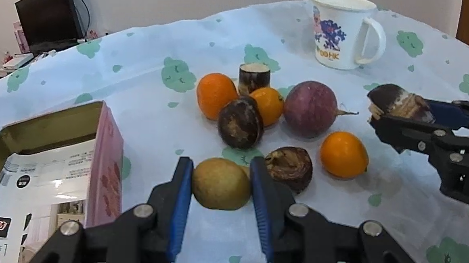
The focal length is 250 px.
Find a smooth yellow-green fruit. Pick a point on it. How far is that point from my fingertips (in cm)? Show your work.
Where the fingertips would meet: at (221, 166), depth ≈ 13.1 cm
Smooth yellow-green fruit: at (220, 184), depth ≈ 10.2 cm
Forward = object depth − fingertip depth = 10.2 − 13.1 = -2.9 cm
Right of the fingertips ≈ -0.1 cm
Down from the fingertips ≈ 0.1 cm
Total distance = √(forward² + right² + down²) = √((-2.9)² + (-0.1)² + 0.1²) = 2.9 cm
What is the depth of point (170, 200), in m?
0.09
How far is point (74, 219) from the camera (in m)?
0.16
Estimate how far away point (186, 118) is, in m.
0.26
